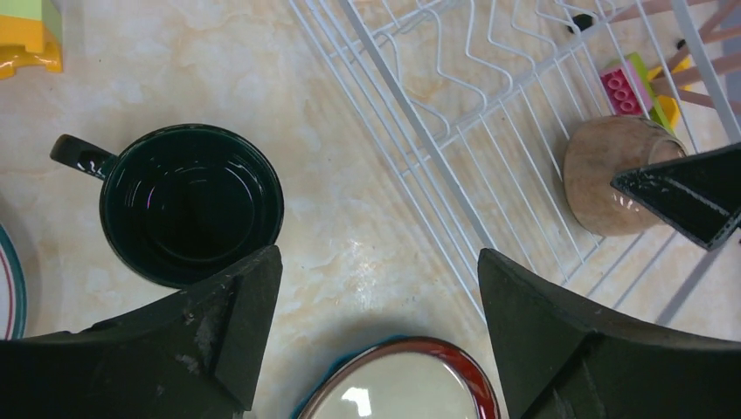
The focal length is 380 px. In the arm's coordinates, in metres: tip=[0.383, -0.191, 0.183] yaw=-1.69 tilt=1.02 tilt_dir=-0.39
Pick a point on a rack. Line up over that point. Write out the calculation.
Rack: pixel (467, 74)
Where the gripper would land: (293, 251)
Gap right in the picture ≈ 0.166 m
Gap up in the picture ≈ 0.175 m
Picture right, in the arm's axes = (cos(yaw), sin(yaw)) = (cos(-1.69), sin(-1.69)) = (-0.119, -0.993)
Picture up, in the arm's axes = (-sin(yaw), cos(yaw)) = (0.993, -0.119)
Move = gap right * picture right + gap up * picture up = 0.166 * (-0.119, -0.993) + 0.175 * (0.993, -0.119) = (0.154, -0.186) m
Goal = tip + move = (0.383, -0.191) + (0.154, -0.186) = (0.537, -0.377) m
Length of the move = sqrt(0.154^2 + (-0.186)^2) = 0.241 m
Lined up already (within 0.02 m)? 0.241 >= 0.02, so no
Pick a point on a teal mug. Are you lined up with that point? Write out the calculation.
Teal mug: pixel (191, 192)
Where the gripper would land: (293, 251)
Gap right in the picture ≈ -0.076 m
Gap up in the picture ≈ 0.042 m
Picture right, in the arm's axes = (cos(yaw), sin(yaw)) = (cos(-1.69), sin(-1.69)) = (-0.119, -0.993)
Picture up, in the arm's axes = (-sin(yaw), cos(yaw)) = (0.993, -0.119)
Move = gap right * picture right + gap up * picture up = -0.076 * (-0.119, -0.993) + 0.042 * (0.993, -0.119) = (0.051, 0.070) m
Goal = tip + move = (0.383, -0.191) + (0.051, 0.070) = (0.434, -0.121) m
Length of the move = sqrt(0.051^2 + 0.070^2) = 0.087 m
Lined up (within 0.02 m)? 0.087 >= 0.02, so no
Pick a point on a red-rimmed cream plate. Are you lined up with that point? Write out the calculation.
Red-rimmed cream plate: pixel (11, 274)
Where the gripper would land: (293, 251)
Gap right in the picture ≈ -0.166 m
Gap up in the picture ≈ -0.012 m
Picture right, in the arm's axes = (cos(yaw), sin(yaw)) = (cos(-1.69), sin(-1.69)) = (-0.119, -0.993)
Picture up, in the arm's axes = (-sin(yaw), cos(yaw)) = (0.993, -0.119)
Move = gap right * picture right + gap up * picture up = -0.166 * (-0.119, -0.993) + (-0.012) * (0.993, -0.119) = (0.008, 0.166) m
Goal = tip + move = (0.383, -0.191) + (0.008, 0.166) = (0.391, -0.025) m
Length of the move = sqrt(0.008^2 + 0.166^2) = 0.166 m
Lined up (within 0.02 m)? 0.166 >= 0.02, so no
